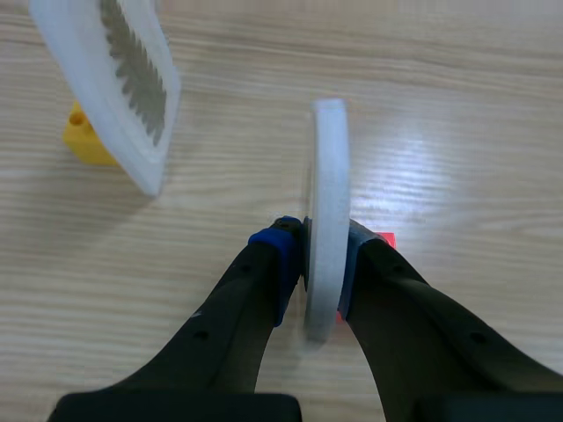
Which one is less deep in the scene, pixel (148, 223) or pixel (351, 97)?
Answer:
Pixel (148, 223)
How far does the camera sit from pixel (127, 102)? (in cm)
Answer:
12.0 centimetres
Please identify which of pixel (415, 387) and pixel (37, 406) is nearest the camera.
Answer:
Pixel (415, 387)
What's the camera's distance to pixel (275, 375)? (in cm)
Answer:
13.7 centimetres
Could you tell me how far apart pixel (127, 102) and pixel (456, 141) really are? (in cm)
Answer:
16.2 centimetres
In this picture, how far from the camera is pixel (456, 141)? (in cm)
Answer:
18.6 centimetres
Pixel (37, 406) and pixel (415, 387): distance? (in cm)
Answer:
13.4 centimetres
